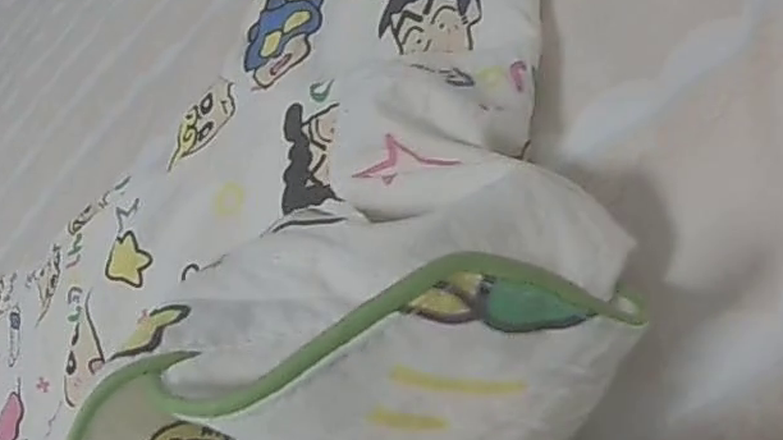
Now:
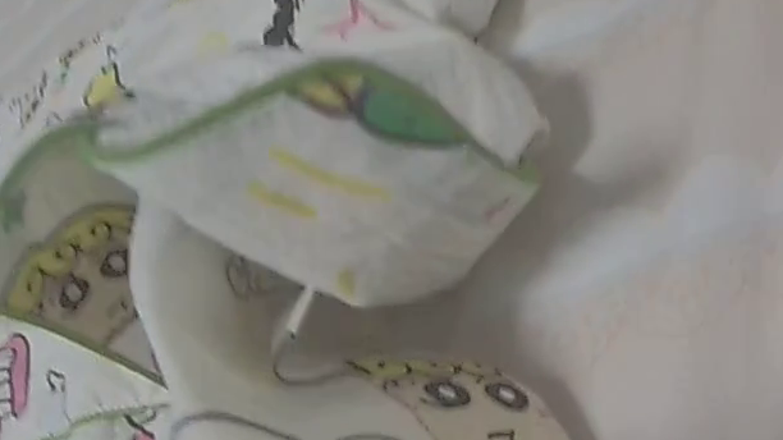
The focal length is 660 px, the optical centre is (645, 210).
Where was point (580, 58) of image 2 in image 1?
[638, 150]
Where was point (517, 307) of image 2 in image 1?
[643, 439]
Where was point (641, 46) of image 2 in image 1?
[701, 129]
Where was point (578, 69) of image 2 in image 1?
[640, 164]
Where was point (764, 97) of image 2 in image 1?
out of view
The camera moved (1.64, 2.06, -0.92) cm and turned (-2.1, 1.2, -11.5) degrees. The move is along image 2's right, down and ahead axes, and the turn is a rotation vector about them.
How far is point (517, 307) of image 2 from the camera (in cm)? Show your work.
Match in image 1: (643, 439)
Lens distortion: small
Corrected for the turn = (643, 439) rotated by (2.1, -1.2, 11.5) degrees = (587, 406)
Disparity in y = 406 - 307 = 99 px
Pixels from centre = 406 - 210 = 196 px
Depth = (focal length × move down - pixels from centre × move ahead) / disparity = (660 × 2.06 - 196 × (-0.92)) / 99 = (1359.6 - (-180.32)) / 99 = 1539.92 / 99 = 15.6 cm
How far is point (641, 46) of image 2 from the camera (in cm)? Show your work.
Match in image 1: (701, 129)
Lens distortion: small
Corrected for the turn = (701, 129) rotated by (2.1, -1.2, 11.5) degrees = (705, 116)
Disparity in y = 116 - 46 = 70 px
Pixels from centre = 116 - 210 = -94 px
Depth = (focal length × move down - pixels from centre × move ahead) / disparity = (660 × 2.06 - (-94) × (-0.92)) / 70 = (1359.6 - 86.48) / 70 = 1273.12 / 70 = 18.2 cm
